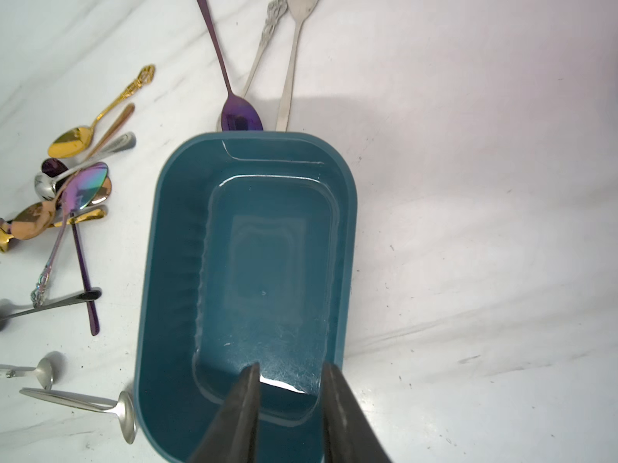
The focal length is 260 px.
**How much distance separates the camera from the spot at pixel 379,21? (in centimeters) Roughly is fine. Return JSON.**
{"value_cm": 24}

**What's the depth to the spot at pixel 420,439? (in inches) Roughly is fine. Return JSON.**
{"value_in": 9}

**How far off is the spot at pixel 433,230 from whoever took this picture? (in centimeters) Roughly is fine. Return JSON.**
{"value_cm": 23}

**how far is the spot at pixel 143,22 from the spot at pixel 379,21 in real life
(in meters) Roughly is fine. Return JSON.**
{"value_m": 0.28}

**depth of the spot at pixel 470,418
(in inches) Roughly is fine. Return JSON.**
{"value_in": 8}

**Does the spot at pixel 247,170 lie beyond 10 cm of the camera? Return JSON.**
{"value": true}

